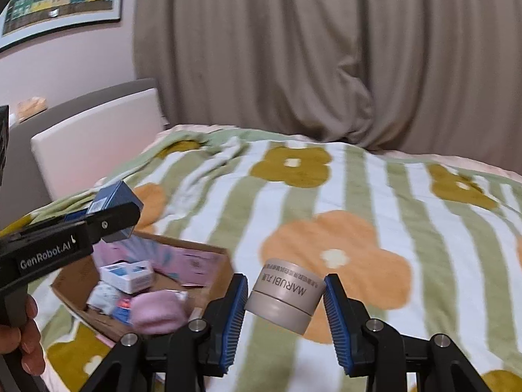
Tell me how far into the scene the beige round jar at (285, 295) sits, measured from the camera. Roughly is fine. 10 centimetres.
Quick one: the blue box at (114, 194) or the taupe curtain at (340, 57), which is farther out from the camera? The taupe curtain.
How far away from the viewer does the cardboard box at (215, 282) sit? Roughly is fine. 26 centimetres.
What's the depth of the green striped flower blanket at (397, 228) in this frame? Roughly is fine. 45 centimetres.
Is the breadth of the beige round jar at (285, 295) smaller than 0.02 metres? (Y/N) N.
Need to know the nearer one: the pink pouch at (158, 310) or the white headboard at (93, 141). The pink pouch.
